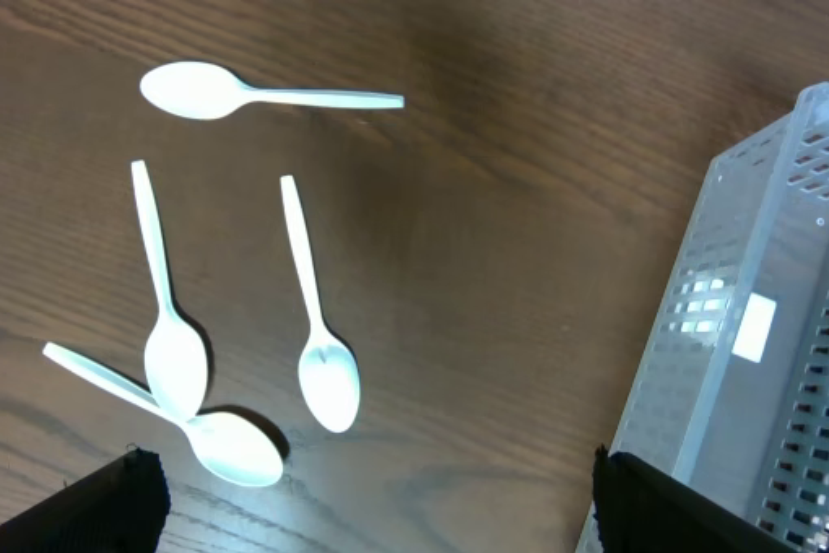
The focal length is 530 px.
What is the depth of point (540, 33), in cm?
37.3
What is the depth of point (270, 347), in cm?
34.1
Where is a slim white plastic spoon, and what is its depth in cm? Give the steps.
Pixel: (231, 446)
Endpoints: (44, 354), (281, 473)
Size in pixels = sqrt((281 - 44)**2 + (473 - 354)**2) = 265 px
Actual size ~ 16.6 cm
Distance from the camera = focal length * actual size / size in pixels = 530 * 16.6 / 265 = 33.2 cm
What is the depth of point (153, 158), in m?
0.344
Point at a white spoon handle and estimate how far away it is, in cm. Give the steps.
Pixel: (140, 179)
Endpoints: (137, 161), (167, 309)
Size in pixels = sqrt((167 - 137)**2 + (309 - 161)**2) = 151 px
Actual size ~ 9.9 cm
Distance from the camera = focal length * actual size / size in pixels = 530 * 9.9 / 151 = 34.7 cm
